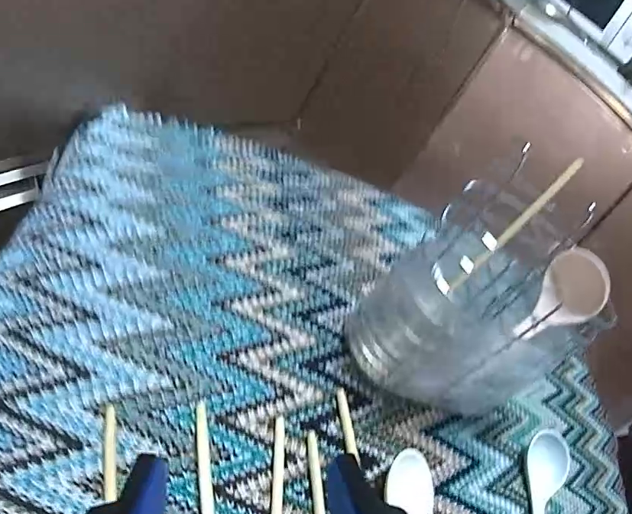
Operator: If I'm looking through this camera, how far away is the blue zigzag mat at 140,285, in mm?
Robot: 272 mm.
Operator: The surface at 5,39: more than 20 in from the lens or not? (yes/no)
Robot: No.
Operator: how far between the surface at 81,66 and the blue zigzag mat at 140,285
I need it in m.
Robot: 0.208 m.
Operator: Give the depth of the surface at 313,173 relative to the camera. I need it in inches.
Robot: 18.1 in.
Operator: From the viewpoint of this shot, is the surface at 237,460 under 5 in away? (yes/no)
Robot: No.
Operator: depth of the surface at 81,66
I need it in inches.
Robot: 13.1 in.
